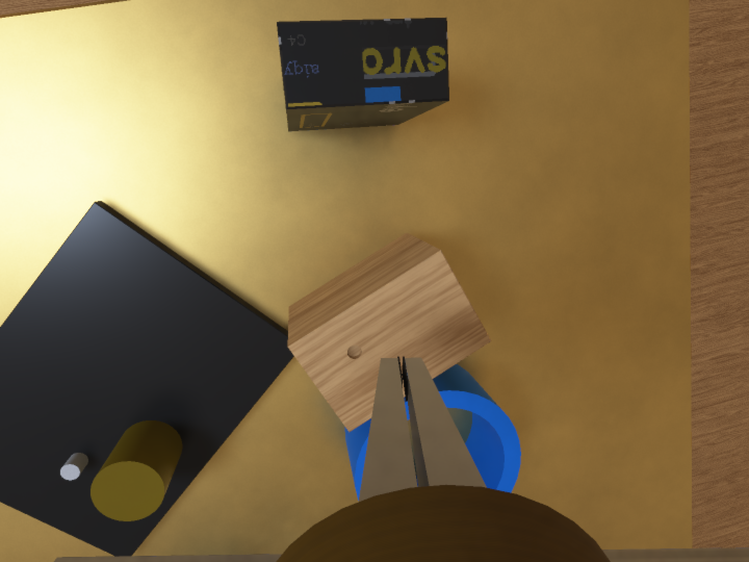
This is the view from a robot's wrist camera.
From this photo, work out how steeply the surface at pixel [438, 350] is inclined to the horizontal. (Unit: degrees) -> 0
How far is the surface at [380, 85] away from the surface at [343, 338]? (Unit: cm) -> 10.7
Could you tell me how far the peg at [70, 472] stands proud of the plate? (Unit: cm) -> 1.1
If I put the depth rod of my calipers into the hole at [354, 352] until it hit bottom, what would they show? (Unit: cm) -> 0.3
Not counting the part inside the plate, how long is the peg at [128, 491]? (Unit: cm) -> 3.9
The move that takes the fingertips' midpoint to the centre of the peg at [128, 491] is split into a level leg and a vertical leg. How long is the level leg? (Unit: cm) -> 15.0
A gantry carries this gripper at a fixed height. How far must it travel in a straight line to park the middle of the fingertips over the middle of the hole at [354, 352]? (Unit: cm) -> 2.0
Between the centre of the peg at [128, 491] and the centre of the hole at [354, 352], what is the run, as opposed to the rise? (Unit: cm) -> 13.3
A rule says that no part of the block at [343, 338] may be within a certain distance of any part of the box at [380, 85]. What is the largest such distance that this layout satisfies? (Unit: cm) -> 6.1
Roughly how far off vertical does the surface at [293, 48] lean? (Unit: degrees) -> 90
